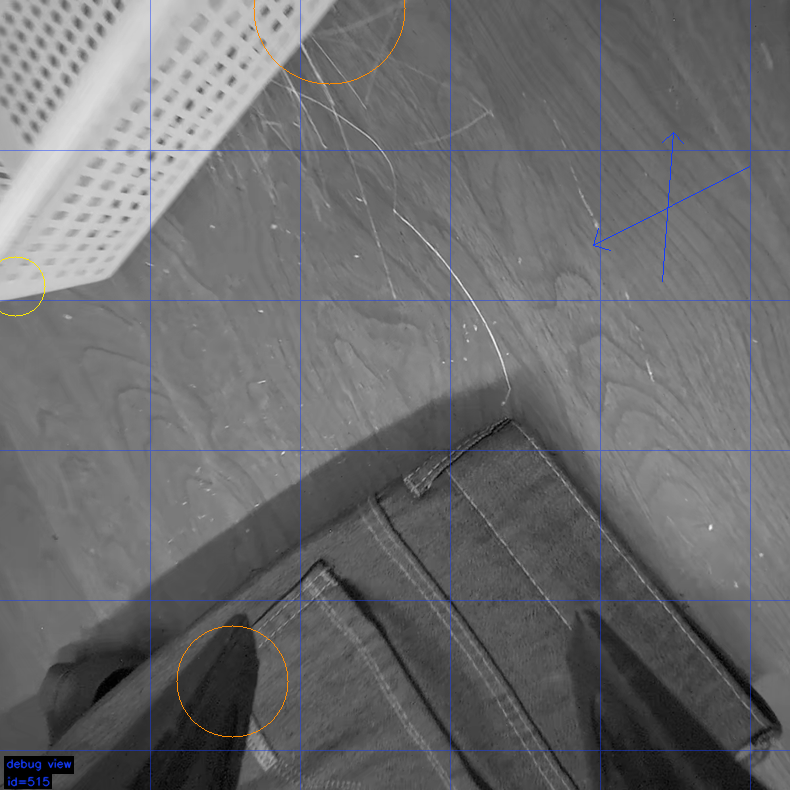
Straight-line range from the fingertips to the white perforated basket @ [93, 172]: 22.9 cm.
